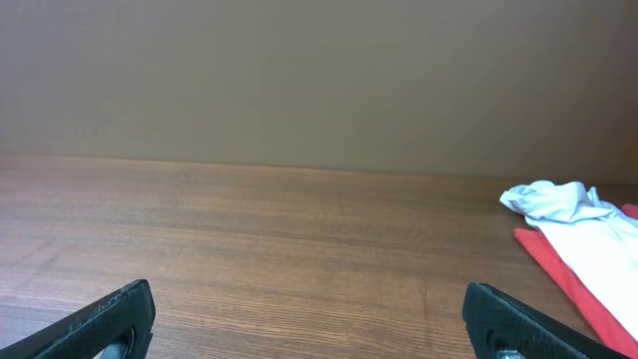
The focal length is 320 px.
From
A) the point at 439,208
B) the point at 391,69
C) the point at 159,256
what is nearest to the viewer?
the point at 159,256

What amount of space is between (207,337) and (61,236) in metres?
0.290

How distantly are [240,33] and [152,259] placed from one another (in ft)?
1.236

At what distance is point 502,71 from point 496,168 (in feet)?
0.563

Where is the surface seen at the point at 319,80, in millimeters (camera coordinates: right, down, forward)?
(6, -169, 555)

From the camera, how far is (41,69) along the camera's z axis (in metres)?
0.615

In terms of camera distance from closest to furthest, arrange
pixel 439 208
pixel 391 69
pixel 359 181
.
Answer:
1. pixel 439 208
2. pixel 391 69
3. pixel 359 181

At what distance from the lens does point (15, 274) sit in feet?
1.204

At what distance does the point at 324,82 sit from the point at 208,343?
0.426 meters

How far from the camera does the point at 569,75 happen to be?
1.647 ft

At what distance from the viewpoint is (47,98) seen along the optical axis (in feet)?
2.106

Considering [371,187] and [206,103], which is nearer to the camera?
[371,187]

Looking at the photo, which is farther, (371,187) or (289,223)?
(371,187)

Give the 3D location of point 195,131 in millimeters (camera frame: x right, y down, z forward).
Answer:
(-235, -93, 631)

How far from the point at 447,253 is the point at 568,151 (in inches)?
13.62

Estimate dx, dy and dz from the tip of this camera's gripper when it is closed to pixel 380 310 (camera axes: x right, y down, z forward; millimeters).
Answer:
(64, 97, 227)

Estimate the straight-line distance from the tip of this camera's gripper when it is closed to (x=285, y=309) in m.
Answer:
0.249

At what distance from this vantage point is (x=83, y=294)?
1.112ft

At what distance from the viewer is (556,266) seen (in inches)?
14.64

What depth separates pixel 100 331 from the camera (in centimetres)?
7.1

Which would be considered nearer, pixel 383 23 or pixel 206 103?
pixel 383 23

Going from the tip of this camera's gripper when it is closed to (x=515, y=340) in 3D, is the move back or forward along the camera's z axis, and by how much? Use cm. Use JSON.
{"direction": "back", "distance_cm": 2.2}

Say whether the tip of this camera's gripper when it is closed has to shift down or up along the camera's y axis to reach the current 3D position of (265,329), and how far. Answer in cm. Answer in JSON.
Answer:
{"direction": "down", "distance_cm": 10.6}

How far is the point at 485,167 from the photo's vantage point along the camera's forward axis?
587 mm

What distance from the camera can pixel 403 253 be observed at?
39.9 cm

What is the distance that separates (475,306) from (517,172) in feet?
1.939

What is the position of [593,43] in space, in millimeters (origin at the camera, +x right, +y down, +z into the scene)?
(414, -202, 478)
